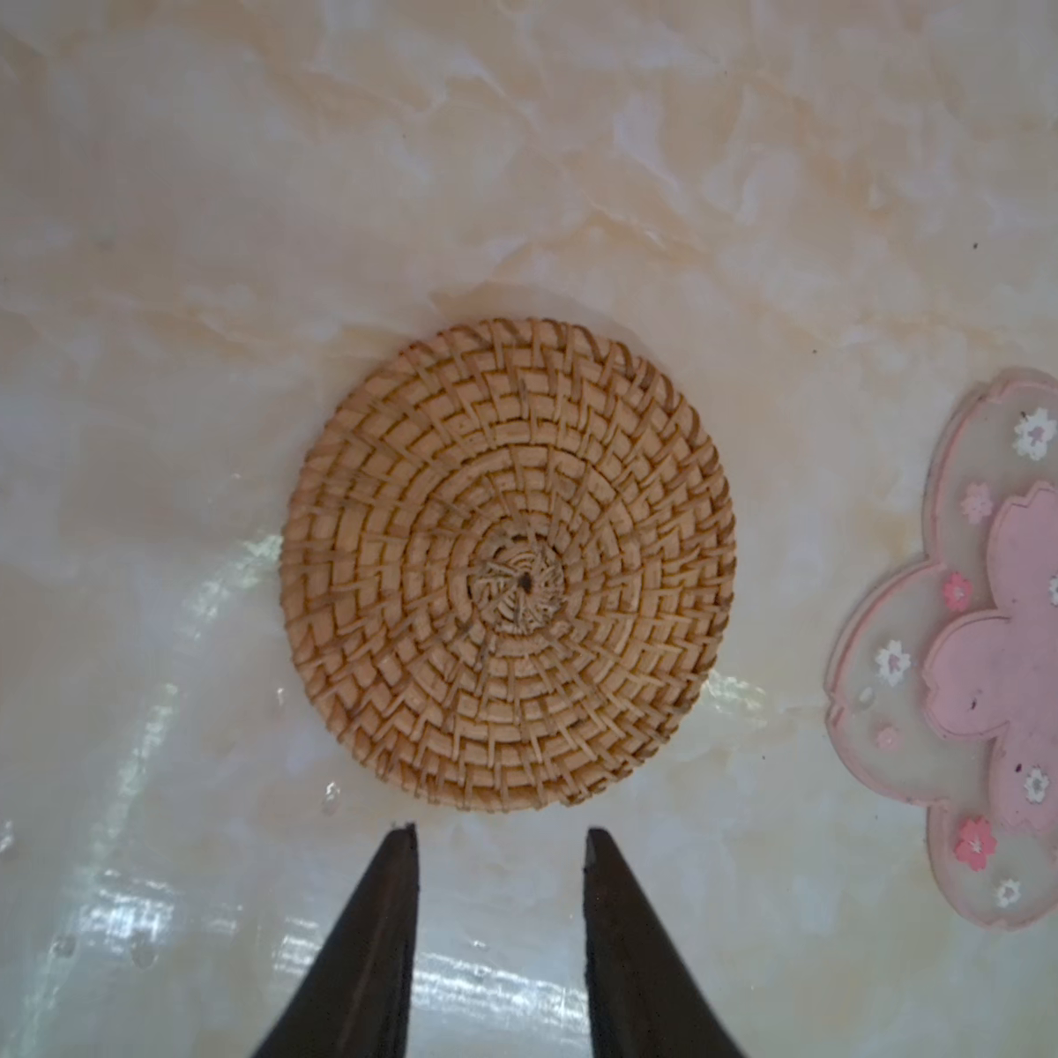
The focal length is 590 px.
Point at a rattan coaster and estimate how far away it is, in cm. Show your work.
Position in the image: (507, 562)
Opposite edges: (507, 320), (507, 809)
Size in the image = 809 - 320 = 489 px
Actual size ≈ 10.6 cm
Distance = focal length · actual size / size in the image = 590 · 10.6 / 489 = 12.8 cm
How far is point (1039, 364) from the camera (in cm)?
17.1
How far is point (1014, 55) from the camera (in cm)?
16.1
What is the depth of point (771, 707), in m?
0.160
